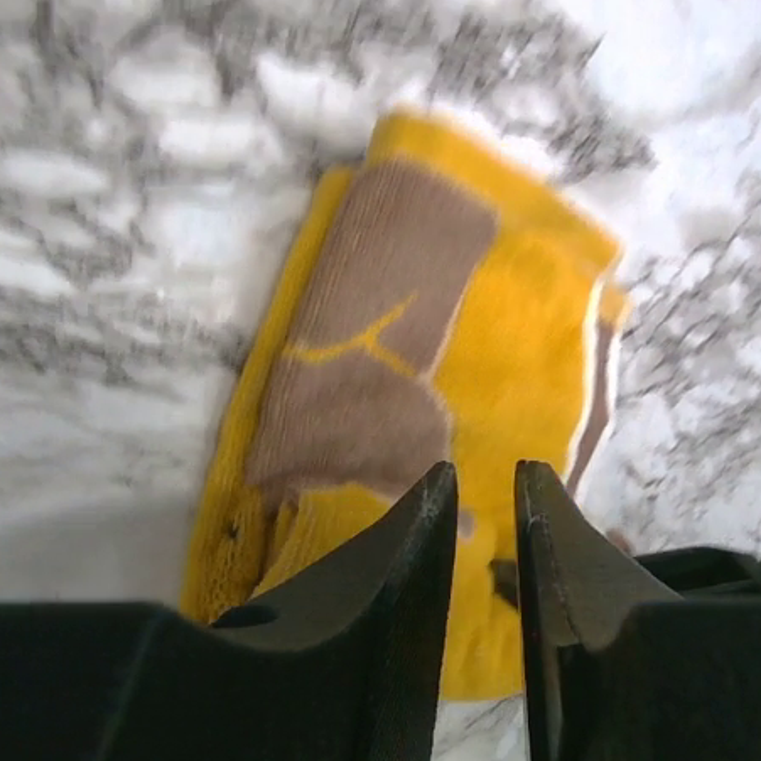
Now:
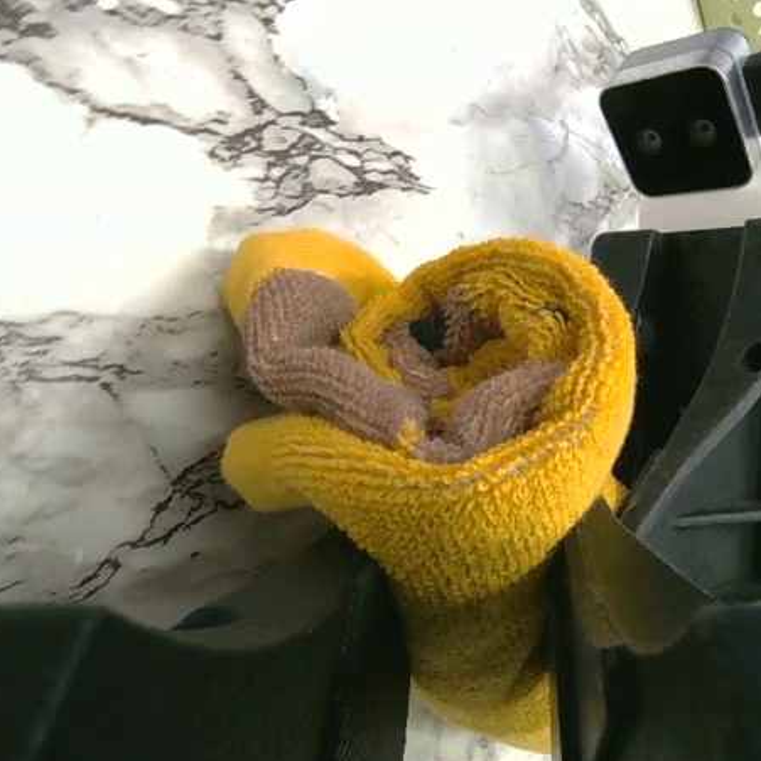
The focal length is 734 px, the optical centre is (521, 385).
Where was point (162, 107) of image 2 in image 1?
[531, 122]
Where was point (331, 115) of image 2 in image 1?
[606, 120]
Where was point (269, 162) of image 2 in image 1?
[574, 150]
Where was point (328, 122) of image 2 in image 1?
[604, 125]
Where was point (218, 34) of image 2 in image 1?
[557, 79]
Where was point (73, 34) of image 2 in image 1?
[500, 89]
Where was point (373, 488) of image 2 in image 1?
moved
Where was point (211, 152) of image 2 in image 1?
[549, 145]
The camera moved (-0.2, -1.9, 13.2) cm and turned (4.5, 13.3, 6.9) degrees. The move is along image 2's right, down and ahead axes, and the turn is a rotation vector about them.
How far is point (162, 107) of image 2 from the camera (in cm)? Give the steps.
Same point in image 1: (531, 122)
Lens distortion: small
Without the rotation = (531, 122) rotated by (-4.5, -13.3, -6.9) degrees = (331, 190)
Shift in x = 331 − 162 = 169 px
Pixels from centre = 331 − 521 = -190 px
Depth = (focal length × move right − pixels from centre × move ahead) ÷ shift = (734 × (-0.2) − (-190) × 13.2) ÷ 169 = (-146.8 − (-2508)) ÷ 169 = 2361.2 ÷ 169 = 14.0 cm
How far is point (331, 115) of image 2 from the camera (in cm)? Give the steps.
Same point in image 1: (606, 120)
Lens distortion: small
Without the rotation = (606, 120) rotated by (-4.5, -13.3, -6.9) degrees = (407, 185)
Shift in x = 407 − 331 = 76 px
Pixels from centre = 407 − 521 = -114 px
Depth = (focal length × move right − pixels from centre × move ahead) ÷ shift = (734 × (-0.2) − (-114) × 13.2) ÷ 76 = (-146.8 − (-1504.8)) ÷ 76 = 1358 ÷ 76 = 17.9 cm
